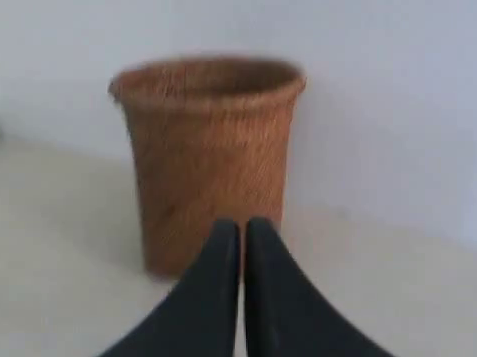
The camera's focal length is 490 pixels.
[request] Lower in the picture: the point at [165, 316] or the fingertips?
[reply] the point at [165, 316]
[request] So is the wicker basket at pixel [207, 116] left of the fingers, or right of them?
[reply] left
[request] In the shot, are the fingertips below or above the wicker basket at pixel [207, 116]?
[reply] below
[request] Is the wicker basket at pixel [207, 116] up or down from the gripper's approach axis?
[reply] down
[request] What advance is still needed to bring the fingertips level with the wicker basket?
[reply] around 40.5 cm
